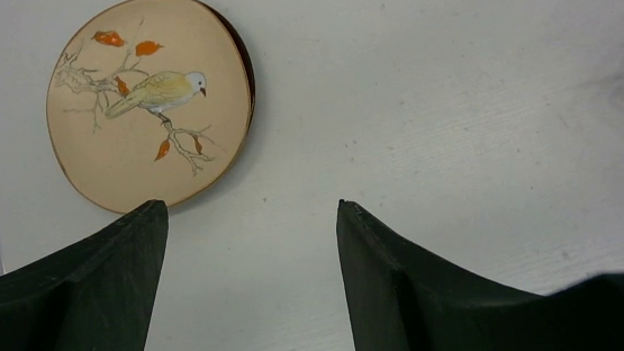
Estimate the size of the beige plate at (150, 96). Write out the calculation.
Physical size ≈ 19.8 cm
Edges: (130, 2), (171, 205)
Size in pixels = √((171 − 130)² + (205 − 2)²) = 207 px
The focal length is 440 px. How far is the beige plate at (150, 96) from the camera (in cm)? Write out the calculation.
Depth = focal length × physical size / size in pixels = 440 × 19.8 / 207 = 42.1 cm
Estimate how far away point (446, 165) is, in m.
0.365
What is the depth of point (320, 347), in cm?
37.1
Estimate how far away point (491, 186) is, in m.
0.355
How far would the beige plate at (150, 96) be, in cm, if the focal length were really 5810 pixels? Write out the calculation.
Depth = focal length × physical size / size in pixels = 5810 × 19.8 / 207 = 555.7 cm
